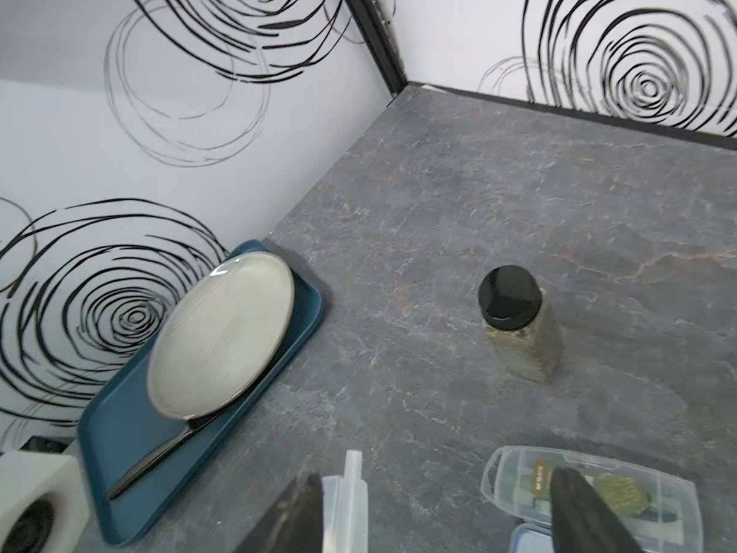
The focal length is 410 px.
> Is the camera more than 37 centimeters away from pixel (183, 82)?
yes
> Tell me the distance from the viewpoint to pixel (685, 126). A rough figure will do.
Pixel (685, 126) sits about 39 centimeters away.
> What's the camera depth reading for pixel (236, 58)? A rough figure will do.
Pixel (236, 58) sits about 59 centimeters away.
> how far away is pixel (236, 58) from pixel (619, 400)
A rough figure will do.
Around 60 centimeters.
> What depth does the camera see pixel (491, 200) at? A rough figure will do.
Depth: 45 centimeters.
> Determine whether pixel (619, 400) or pixel (282, 382) is closer to the camera.
That would be pixel (619, 400).
> Would you say pixel (159, 333) sits under 96 centimeters away from the camera?
yes
> Measure the straight-line distance from pixel (282, 382) to pixel (685, 126). A rough figure will do.
~52 centimeters
